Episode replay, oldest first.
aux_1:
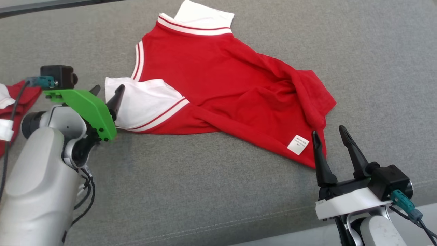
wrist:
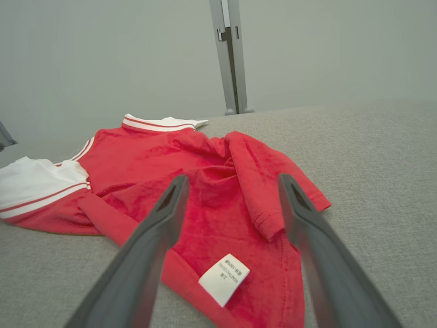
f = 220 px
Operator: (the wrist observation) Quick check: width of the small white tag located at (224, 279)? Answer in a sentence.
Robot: It's about 3.1 centimetres across.
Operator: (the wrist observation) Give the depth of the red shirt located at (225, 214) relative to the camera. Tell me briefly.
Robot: 20.6 centimetres or so.
